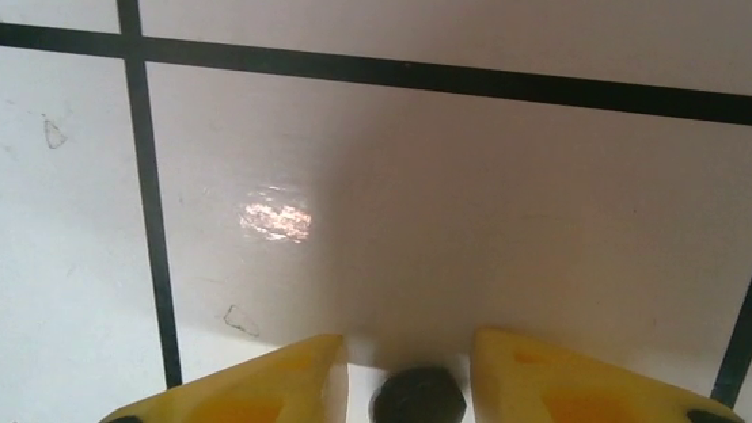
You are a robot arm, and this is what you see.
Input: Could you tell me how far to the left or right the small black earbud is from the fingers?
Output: 0.002 meters to the right, more or less.
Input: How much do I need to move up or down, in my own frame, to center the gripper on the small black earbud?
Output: Nudge it 0.005 meters down.
